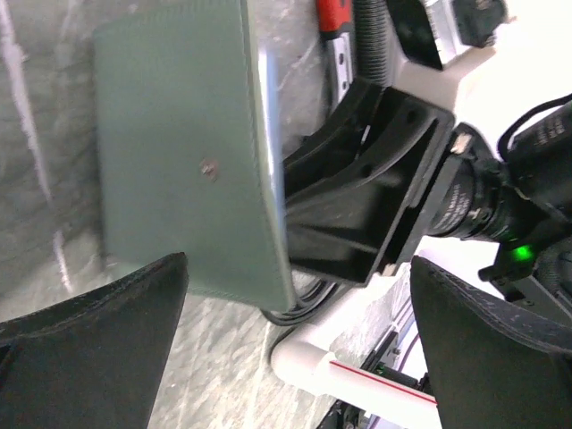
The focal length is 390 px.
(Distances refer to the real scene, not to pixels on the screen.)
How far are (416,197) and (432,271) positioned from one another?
8.2 cm

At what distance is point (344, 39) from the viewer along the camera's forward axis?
0.291m

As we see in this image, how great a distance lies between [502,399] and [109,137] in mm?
159

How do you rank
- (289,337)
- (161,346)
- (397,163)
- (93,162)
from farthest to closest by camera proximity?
(289,337), (397,163), (93,162), (161,346)

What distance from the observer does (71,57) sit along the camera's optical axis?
0.492ft

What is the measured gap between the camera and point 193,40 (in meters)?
0.131

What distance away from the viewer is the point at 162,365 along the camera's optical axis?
0.128 metres

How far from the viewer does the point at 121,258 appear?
17.5 cm

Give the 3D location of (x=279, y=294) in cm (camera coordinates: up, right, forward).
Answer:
(-3.0, -0.2, 14.4)

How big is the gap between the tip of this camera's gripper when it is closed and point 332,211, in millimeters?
55

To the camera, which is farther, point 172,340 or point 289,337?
point 289,337

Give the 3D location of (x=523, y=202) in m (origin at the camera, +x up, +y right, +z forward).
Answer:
(0.008, 0.151, 0.235)

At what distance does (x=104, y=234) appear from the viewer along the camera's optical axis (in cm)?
17.5

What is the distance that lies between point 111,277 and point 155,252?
0.034 meters

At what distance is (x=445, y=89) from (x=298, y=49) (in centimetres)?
11.5

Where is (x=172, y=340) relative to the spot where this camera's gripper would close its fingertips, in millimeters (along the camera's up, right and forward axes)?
(-26, -44, -12)

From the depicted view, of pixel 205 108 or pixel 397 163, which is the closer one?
pixel 205 108

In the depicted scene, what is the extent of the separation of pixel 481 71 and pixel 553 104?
0.246 ft

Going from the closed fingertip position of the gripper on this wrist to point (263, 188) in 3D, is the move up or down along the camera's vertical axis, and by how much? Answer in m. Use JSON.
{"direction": "up", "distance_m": 0.028}

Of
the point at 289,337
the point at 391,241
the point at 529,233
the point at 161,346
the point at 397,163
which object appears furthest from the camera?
the point at 289,337

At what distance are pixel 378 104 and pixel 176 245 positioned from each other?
0.435 feet

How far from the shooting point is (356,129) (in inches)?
8.51

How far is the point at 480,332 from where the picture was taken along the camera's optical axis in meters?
0.083

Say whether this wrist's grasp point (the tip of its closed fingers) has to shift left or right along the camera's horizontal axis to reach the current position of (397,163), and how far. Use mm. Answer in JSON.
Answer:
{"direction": "right", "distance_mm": 51}

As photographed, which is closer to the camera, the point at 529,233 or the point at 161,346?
the point at 161,346

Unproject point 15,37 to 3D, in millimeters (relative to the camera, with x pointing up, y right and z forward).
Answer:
(59, -90, 135)

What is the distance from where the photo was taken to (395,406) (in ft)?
0.835
